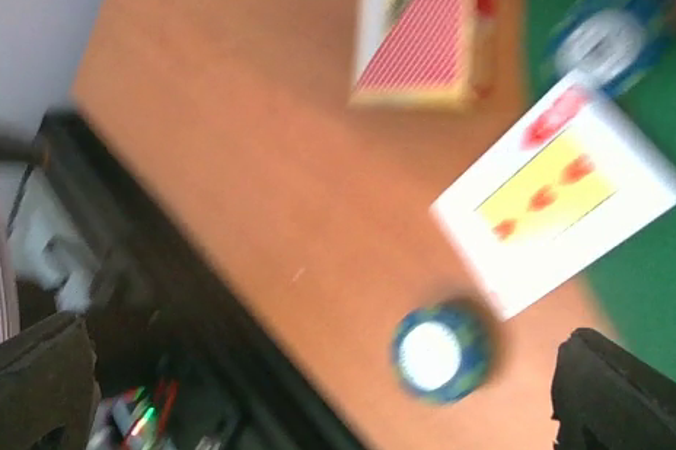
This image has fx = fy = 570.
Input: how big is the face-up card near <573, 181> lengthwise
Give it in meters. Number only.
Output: 0.09
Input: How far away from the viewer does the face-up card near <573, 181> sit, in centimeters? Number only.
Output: 23
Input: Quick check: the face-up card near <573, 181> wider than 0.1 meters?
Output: No
